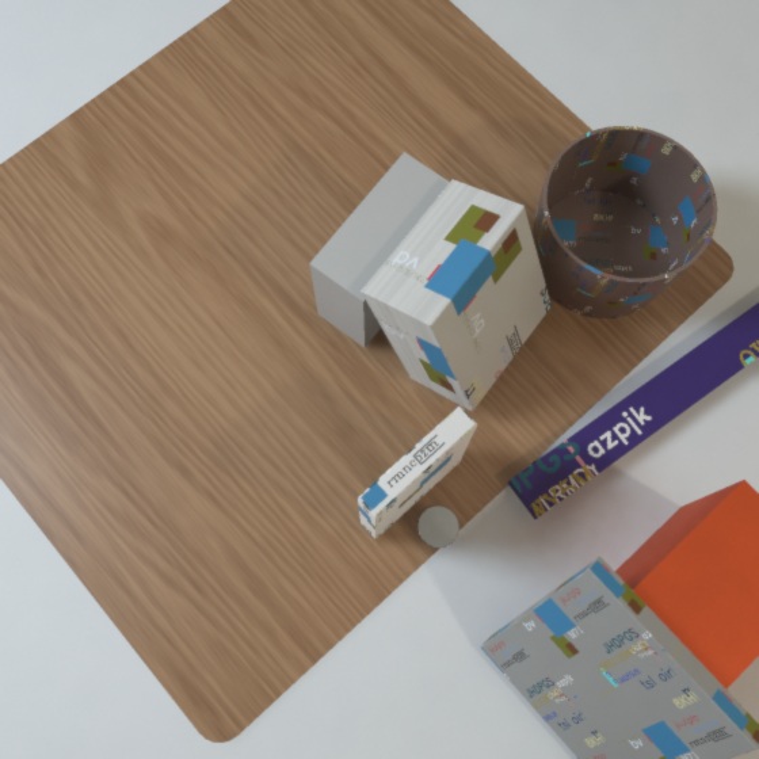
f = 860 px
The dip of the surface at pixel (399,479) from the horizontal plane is 0°.
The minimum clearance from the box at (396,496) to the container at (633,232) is 9.4 centimetres.
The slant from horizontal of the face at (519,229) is 66°.
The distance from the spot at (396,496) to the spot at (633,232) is 21.4 centimetres.
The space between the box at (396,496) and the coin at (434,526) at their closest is 0.6 centimetres.
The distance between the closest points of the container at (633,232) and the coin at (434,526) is 12.2 centimetres.
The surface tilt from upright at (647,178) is 4°.
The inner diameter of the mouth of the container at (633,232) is 7.8 centimetres.
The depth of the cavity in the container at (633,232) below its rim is 5.4 centimetres.
